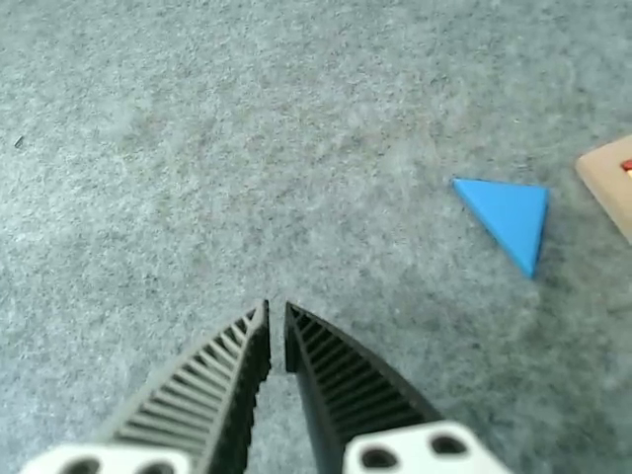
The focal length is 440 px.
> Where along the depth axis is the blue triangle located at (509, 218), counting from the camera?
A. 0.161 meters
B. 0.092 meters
A
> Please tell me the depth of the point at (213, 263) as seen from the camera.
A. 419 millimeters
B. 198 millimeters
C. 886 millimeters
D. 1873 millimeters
B
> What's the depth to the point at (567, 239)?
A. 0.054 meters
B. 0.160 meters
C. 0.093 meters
B
